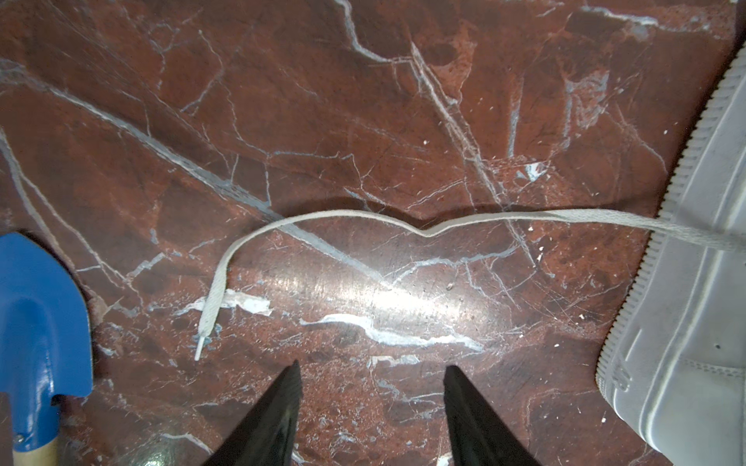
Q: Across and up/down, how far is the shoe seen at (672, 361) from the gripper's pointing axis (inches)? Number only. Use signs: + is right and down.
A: 7.0, 1.8
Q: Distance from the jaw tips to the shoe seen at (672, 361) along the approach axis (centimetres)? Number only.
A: 4.2
